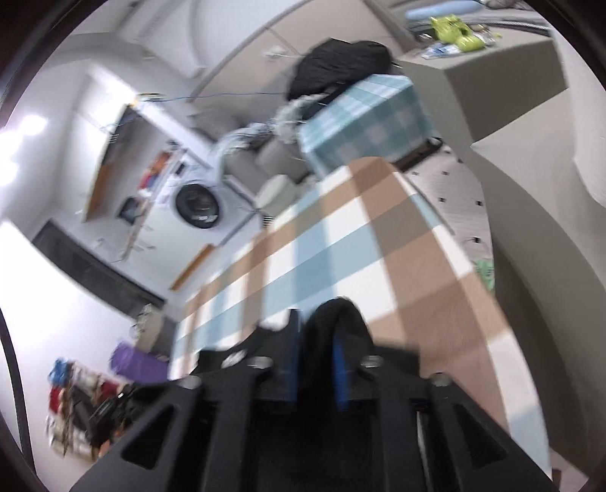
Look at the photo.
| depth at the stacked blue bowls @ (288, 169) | stacked blue bowls not found |
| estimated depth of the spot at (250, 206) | 2264 millimeters |
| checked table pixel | (341, 246) |
